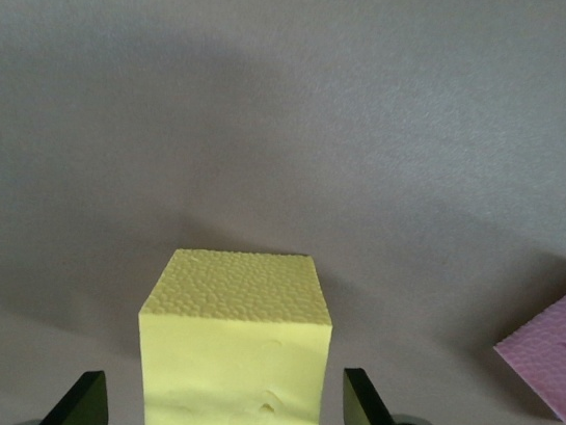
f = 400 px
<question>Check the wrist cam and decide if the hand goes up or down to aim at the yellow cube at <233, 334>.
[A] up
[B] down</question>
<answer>[A] up</answer>
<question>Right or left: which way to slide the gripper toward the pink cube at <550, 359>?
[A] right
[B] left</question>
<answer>[A] right</answer>
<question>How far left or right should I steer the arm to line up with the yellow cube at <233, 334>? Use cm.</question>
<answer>right 0.5cm</answer>
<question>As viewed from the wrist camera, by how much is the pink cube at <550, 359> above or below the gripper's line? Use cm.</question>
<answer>up 0.5cm</answer>
